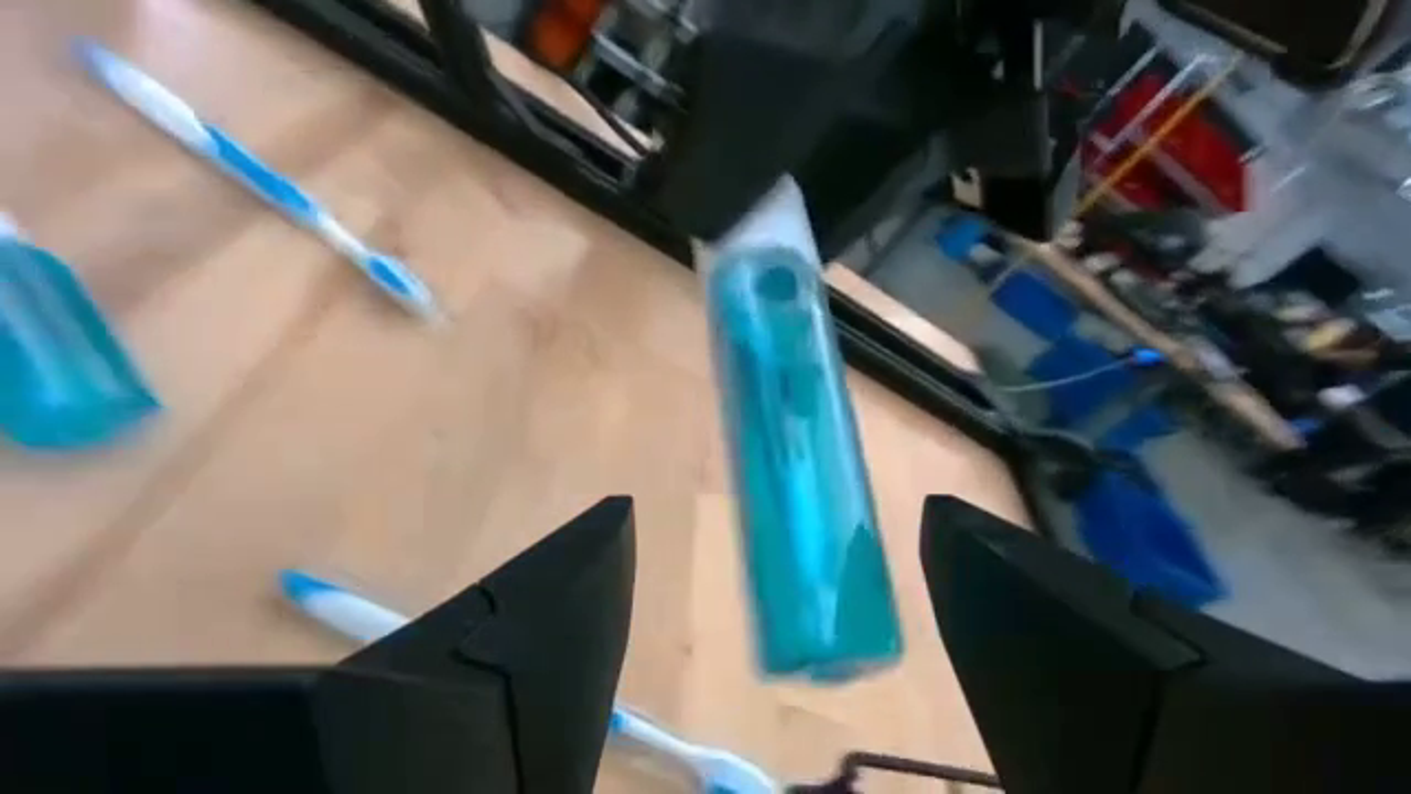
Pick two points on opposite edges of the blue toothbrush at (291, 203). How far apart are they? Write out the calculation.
Physical size ~ 19.6 cm
Edges: (76, 44), (439, 313)
Size in pixels = sqrt((439 - 76)**2 + (313 - 44)**2) = 452 px
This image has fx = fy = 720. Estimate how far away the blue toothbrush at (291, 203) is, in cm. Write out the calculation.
Distance from the camera = focal length * physical size / size in pixels = 720 * 19.6 / 452 = 31.2 cm
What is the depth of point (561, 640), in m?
0.070
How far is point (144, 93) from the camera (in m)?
0.316
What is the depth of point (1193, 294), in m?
2.689
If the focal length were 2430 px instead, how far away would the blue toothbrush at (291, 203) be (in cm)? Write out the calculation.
Distance from the camera = focal length * physical size / size in pixels = 2430 * 19.6 / 452 = 105.4 cm
